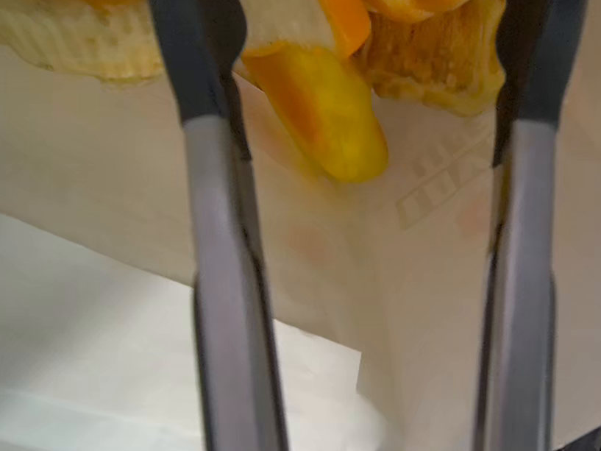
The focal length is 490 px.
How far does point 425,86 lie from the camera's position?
22.6cm

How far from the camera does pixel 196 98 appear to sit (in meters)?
0.08

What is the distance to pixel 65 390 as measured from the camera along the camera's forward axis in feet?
0.43

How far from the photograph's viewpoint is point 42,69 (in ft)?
0.55

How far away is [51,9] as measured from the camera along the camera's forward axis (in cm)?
14.9
